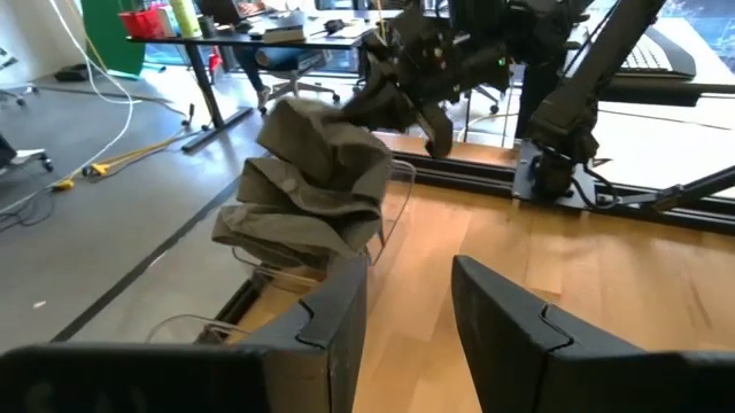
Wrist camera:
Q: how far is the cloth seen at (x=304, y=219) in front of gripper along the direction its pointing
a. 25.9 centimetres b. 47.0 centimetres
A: a
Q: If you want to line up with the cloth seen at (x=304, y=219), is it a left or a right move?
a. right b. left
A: b
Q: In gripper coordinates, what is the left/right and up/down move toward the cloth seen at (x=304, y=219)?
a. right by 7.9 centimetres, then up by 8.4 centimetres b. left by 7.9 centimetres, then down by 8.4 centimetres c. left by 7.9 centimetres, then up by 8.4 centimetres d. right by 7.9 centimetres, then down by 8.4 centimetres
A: b
